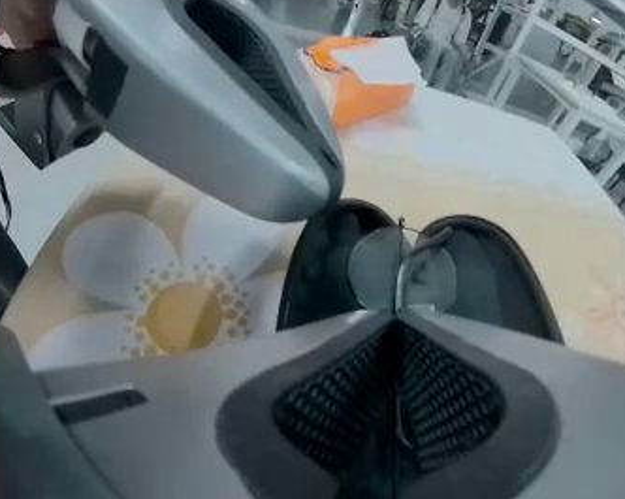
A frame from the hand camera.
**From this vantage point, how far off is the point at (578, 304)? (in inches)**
The estimated depth of the point at (578, 304) from the camera is 7.0 in.

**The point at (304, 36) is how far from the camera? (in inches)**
Seen from the camera, the point at (304, 36) lies at a depth of 82.8 in.

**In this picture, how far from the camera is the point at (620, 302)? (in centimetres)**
Relative to the camera, the point at (620, 302) sits at a depth of 17.6 cm.

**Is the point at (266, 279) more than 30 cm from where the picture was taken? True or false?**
False.

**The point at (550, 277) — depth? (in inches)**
The point at (550, 277) appears at a camera distance of 7.6 in.

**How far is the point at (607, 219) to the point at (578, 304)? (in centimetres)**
A straight line from the point at (607, 219) to the point at (578, 304) would be 19.6 cm long.

